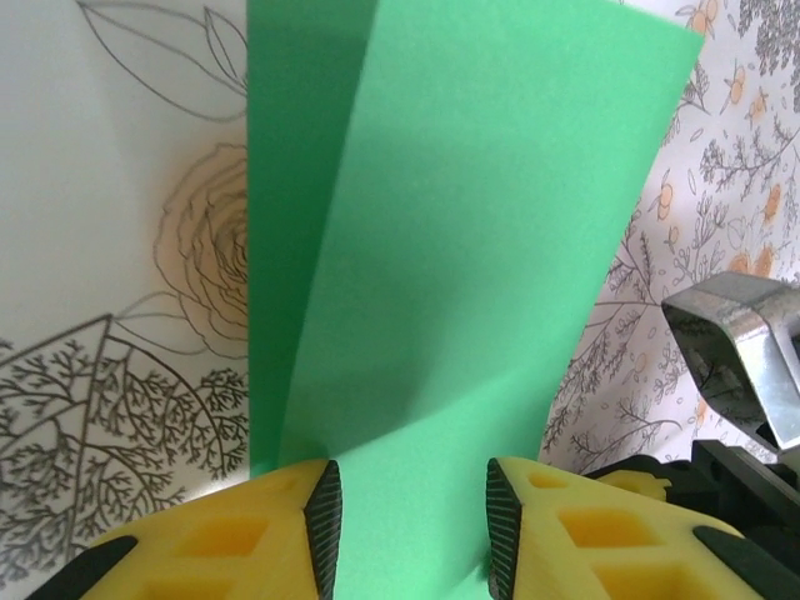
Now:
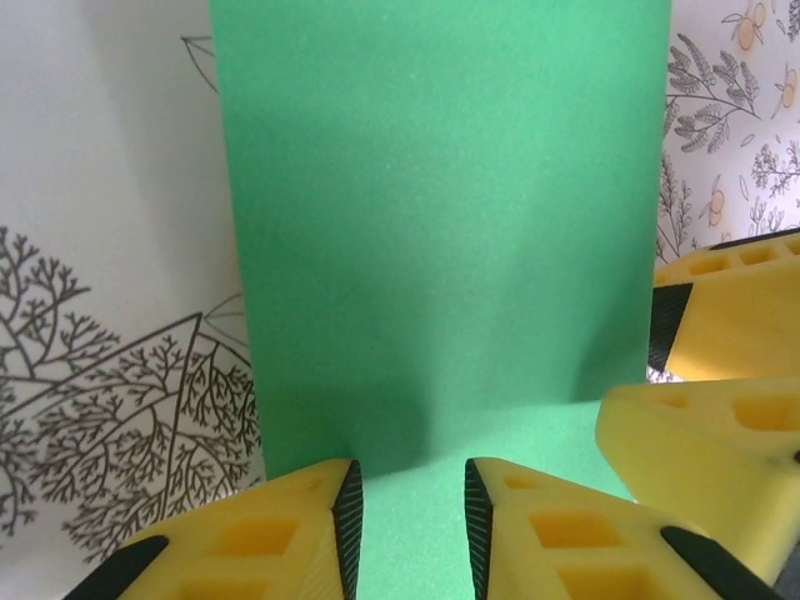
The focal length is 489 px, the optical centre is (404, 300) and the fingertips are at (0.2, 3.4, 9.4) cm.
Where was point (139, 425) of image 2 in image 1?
[39, 439]
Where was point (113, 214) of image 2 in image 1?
out of view
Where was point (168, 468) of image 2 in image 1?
[76, 483]
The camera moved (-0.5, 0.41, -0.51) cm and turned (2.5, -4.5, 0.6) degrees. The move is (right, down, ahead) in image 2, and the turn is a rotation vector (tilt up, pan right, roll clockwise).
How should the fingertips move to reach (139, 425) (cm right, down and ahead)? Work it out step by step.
Same point in image 1: (39, 439)
Lens distortion: small
Corrected for the turn = (39, 439) rotated by (-2.5, 4.5, -0.6) degrees = (93, 458)
Disparity in x = 93 − 139 = -46 px
Pixels from centre = 93 − 404 = -311 px
Depth = (focal length × move right − pixels from centre × move ahead) ÷ disparity = (489 × (-0.5) − (-311) × (-0.51)) ÷ (-46) = (-244.5 − 158.61) ÷ (-46) = -403.11 ÷ (-46) = 8.8 cm
Right of the camera = (x − centre x) × depth ÷ focal length = (139 − 404) × 8.8 ÷ 489 = -4.8 cm
Down from the camera = (y − centre y) × depth ÷ focal length = (425 − 300) × 8.8 ÷ 489 = 2.2 cm
Offset = (right, down, depth) − fingertips = (-4.8, 2.2, 8.8) − (0.2, 3.4, 9.4) = (-5.0, -1.2, -0.6) cm
Is that point where the fingertips would close? maybe
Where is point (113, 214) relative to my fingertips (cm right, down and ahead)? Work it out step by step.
Same point in image 1: out of view, so can't triangulate
Estimated depth ≈ 7.7 cm
Right of the camera = (x − centre x) × depth ÷ focal length = (113 − 404) × 7.7 ÷ 489 = -4.6 cm
Down from the camera = (y − centre y) × depth ÷ focal length = (214 − 300) × 7.7 ÷ 489 = -1.4 cm
Offset = (right, down, depth) − fingertips = (-4.6, -1.4, 7.7) − (0.2, 3.4, 9.4) = (-4.8, -4.8, -1.7) cm
Is that point where the fingertips would close? no
